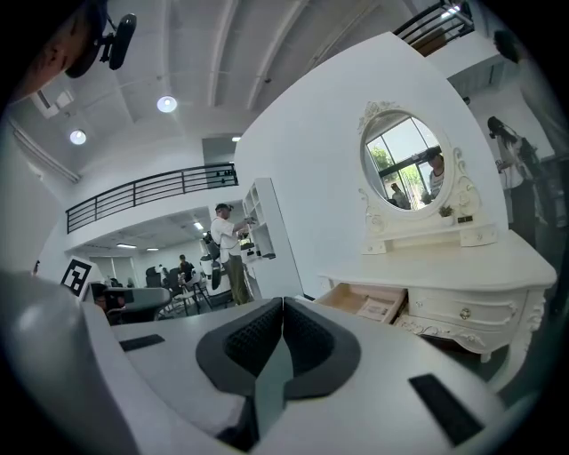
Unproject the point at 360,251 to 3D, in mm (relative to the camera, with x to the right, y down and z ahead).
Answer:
(488, 144, 768)

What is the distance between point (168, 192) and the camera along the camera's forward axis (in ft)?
9.507

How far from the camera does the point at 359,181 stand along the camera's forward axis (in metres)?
0.780

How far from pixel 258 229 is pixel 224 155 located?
368.9cm

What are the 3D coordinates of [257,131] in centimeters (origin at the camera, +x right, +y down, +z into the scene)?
(-44.8, -167.7, 196.6)

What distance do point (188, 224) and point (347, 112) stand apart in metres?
5.093

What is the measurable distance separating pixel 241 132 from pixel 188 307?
5.657 meters

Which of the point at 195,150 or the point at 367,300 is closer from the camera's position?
the point at 367,300

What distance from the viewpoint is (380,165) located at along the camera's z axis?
2.135 ft

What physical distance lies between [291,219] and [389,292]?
136.9 centimetres

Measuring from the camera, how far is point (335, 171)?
3.105 ft

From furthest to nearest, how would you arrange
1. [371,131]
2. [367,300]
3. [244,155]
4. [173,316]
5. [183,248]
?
[183,248], [244,155], [173,316], [371,131], [367,300]

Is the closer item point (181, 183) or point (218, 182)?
point (181, 183)

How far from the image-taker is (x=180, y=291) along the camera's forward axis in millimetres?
2299

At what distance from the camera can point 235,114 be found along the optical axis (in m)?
4.202

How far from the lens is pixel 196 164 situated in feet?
11.272

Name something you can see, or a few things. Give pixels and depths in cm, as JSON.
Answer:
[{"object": "open drawer", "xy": [364, 303], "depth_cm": 49.5}]

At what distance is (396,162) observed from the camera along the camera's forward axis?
570 mm
